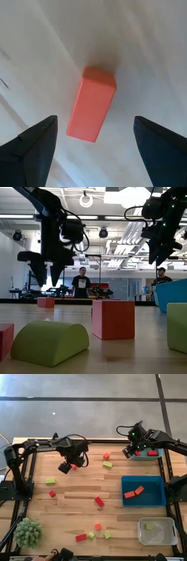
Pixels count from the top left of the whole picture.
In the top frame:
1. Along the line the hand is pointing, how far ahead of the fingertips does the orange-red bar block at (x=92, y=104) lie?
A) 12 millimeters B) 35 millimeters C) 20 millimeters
B
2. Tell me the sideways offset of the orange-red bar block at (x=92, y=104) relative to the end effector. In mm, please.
left 3 millimeters
